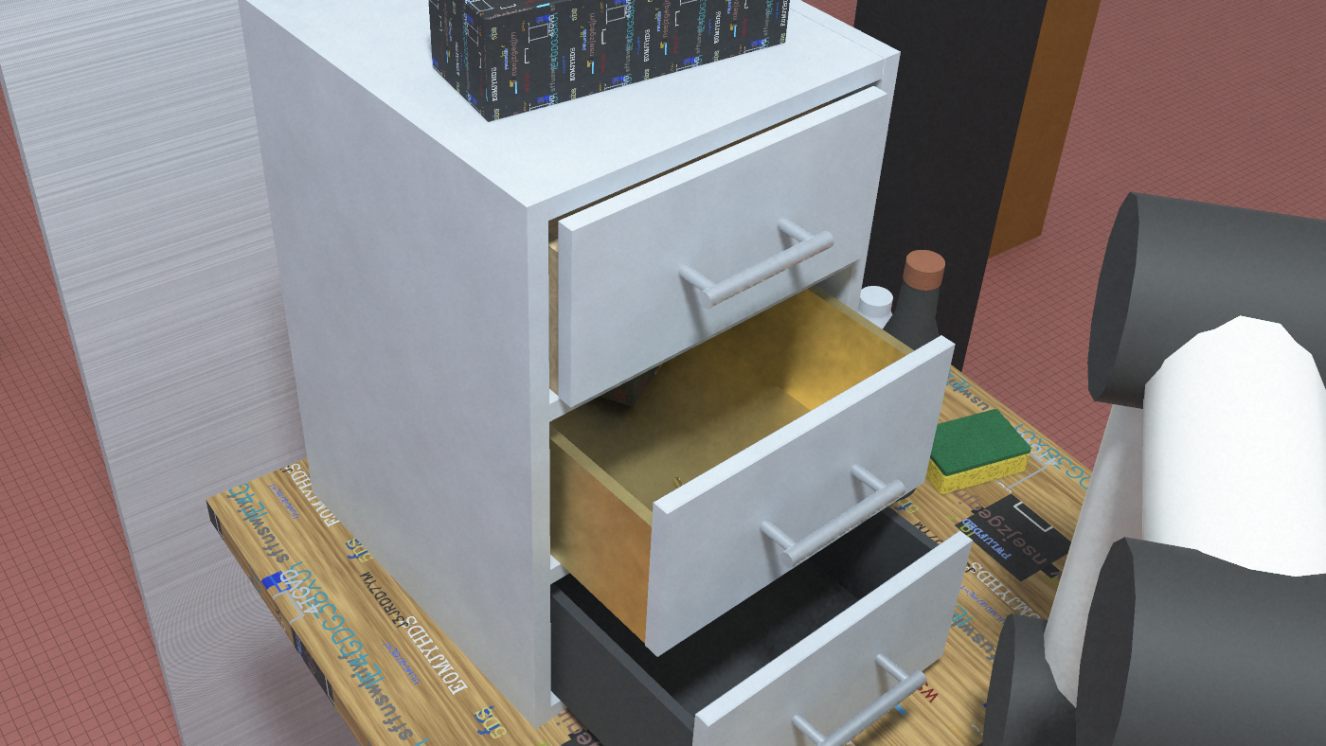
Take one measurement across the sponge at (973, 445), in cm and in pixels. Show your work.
Physical size ≈ 6.2 cm
Opposite edges: (965, 417), (984, 482)
Size in pixels = √((984 − 965)² + (482 − 417)²) = 68 px
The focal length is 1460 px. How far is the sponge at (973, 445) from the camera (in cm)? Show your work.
Distance from the camera = focal length × physical size ÷ size in pixels = 1460 × 6.2 ÷ 68 = 133.1 cm
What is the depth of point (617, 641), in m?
1.098
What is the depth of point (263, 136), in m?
1.001
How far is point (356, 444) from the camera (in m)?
1.102
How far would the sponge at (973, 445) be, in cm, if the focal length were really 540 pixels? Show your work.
Distance from the camera = focal length × physical size ÷ size in pixels = 540 × 6.2 ÷ 68 = 49.2 cm
